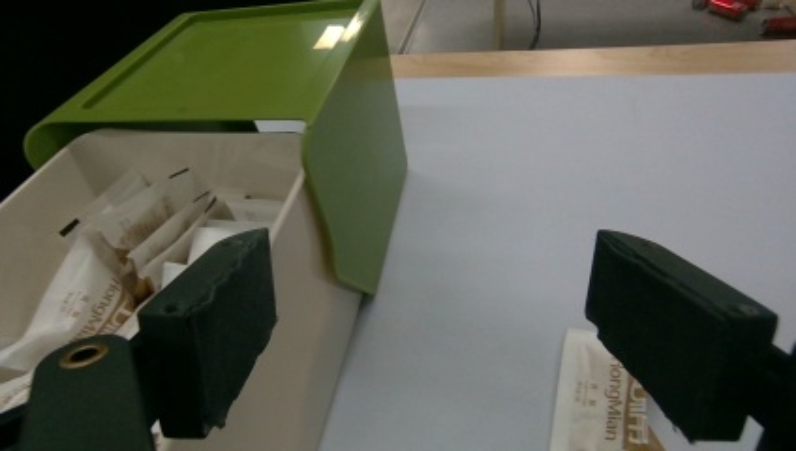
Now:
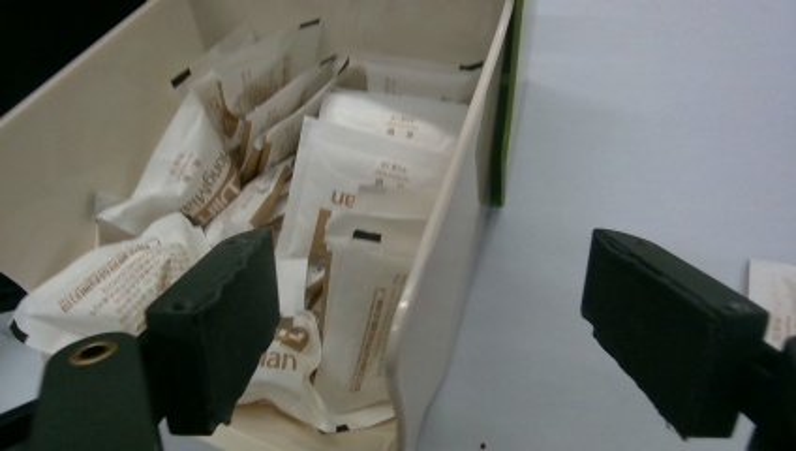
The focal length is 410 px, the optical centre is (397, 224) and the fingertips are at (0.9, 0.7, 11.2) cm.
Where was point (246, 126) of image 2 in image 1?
[131, 260]
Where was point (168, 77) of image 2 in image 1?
[56, 230]
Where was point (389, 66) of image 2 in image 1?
[246, 204]
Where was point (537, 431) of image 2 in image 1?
out of view
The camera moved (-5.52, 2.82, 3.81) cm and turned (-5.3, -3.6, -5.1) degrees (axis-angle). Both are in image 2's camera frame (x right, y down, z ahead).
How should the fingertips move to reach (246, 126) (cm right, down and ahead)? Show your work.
In image 1: (131, 260)
Lens distortion: small
With the camera's turn undone = (131, 260) rotated by (5.3, 3.6, 5.1) degrees = (166, 200)
Disparity in x = 166 - 246 = -80 px
Pixels from centre = 166 - 397 = -231 px
Depth = (focal length * move right - pixels from centre * move ahead) / disparity = (410 * (-5.52) - (-231) * 3.81) / (-80) = (-2263.2 - (-880.11)) / (-80) = -1383.09 / (-80) = 17.3 cm
Right of the camera = (x - centre x) * depth / focal length = (246 - 397) * 17.3 / 410 = -6.4 cm
Down from the camera = (y - centre y) * depth / focal length = (126 - 224) * 17.3 / 410 = -4.1 cm
From the fingertips = (right, down, depth) - fingertips = (-6.4, -4.1, 17.3) - (0.9, 0.7, 11.2) = (-7.3, -4.8, 6.1) cm
Would closing now pinch that exact spot? no
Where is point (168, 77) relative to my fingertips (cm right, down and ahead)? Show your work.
In image 1: (56, 230)
Lens distortion: small
With the camera's turn undone = (56, 230) rotated by (5.3, 3.6, 5.1) degrees = (98, 165)
Disparity in y = 165 - 77 = 88 px
Pixels from centre = 165 - 224 = -59 px
Depth = (focal length * move down - pixels from centre * move ahead) / disparity = (410 * 2.82 - (-59) * 3.81) / 88 = (1156.2 - (-224.79)) / 88 = 1380.99 / 88 = 15.7 cm
Right of the camera = (x - centre x) * depth / focal length = (168 - 397) * 15.7 / 410 = -8.8 cm
Down from the camera = (y - centre y) * depth / focal length = (77 - 224) * 15.7 / 410 = -5.6 cm
From the fingertips = (right, down, depth) - fingertips = (-8.8, -5.6, 15.7) - (0.9, 0.7, 11.2) = (-9.7, -6.3, 4.5) cm
Would closing now pinch that exact spot? no
